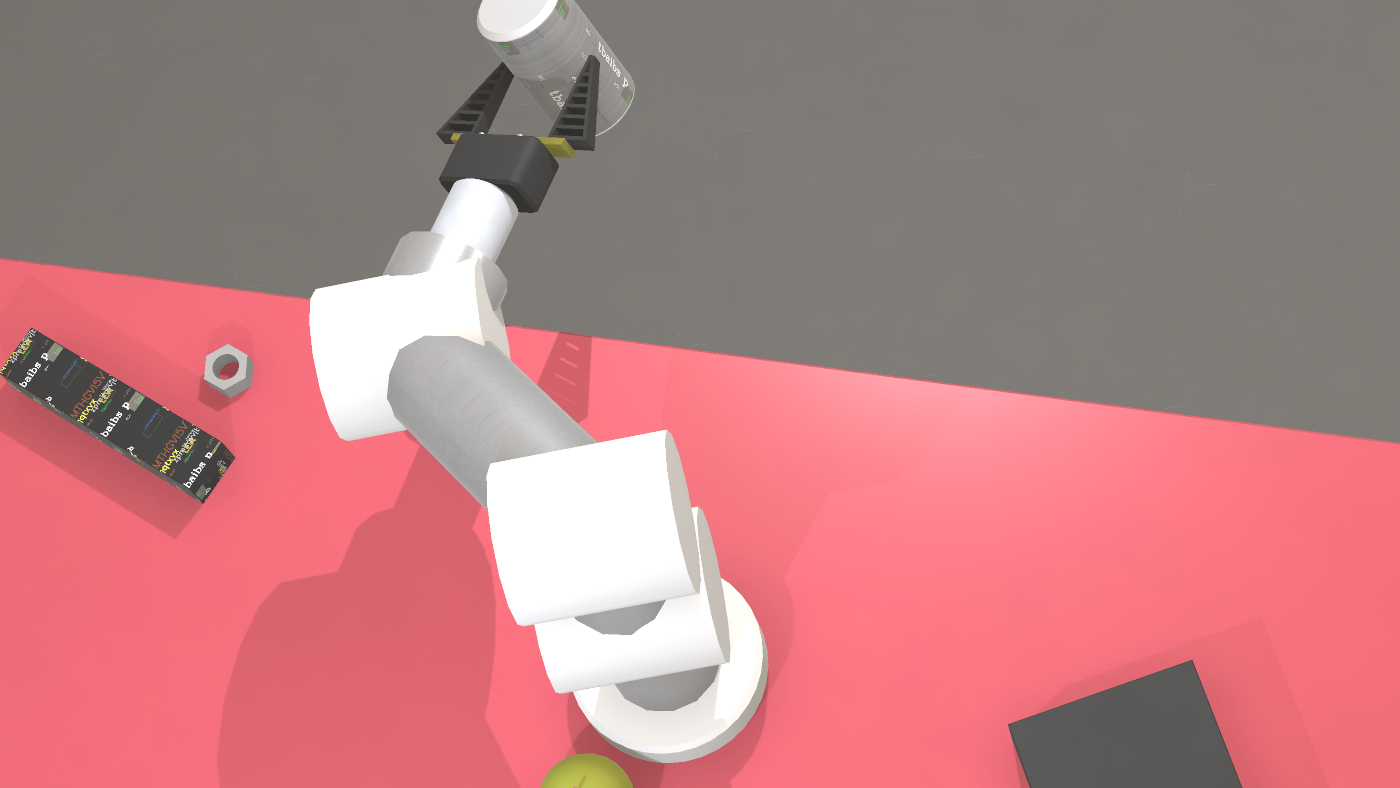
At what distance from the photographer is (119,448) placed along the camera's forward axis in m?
2.384

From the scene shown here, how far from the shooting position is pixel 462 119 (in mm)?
2294

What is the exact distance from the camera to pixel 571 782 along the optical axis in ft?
7.221

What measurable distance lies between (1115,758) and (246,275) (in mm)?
1400

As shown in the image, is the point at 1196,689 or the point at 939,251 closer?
the point at 1196,689

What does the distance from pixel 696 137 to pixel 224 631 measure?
1.073 metres

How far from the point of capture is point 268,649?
7.668 feet

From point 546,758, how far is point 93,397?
44.3 cm

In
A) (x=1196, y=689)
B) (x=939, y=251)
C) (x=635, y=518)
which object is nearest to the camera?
(x=635, y=518)

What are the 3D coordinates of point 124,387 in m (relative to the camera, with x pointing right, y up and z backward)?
(-0.428, 0.005, -2.389)

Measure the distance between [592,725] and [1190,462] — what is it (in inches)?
18.18

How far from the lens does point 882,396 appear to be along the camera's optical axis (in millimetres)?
2329

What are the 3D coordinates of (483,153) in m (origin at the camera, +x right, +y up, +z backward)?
(-0.150, 0.167, -2.232)

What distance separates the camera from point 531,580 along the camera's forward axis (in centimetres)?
198.7

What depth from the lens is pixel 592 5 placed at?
3.339 m

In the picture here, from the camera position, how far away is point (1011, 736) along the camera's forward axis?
221.1 centimetres

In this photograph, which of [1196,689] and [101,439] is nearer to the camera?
[1196,689]
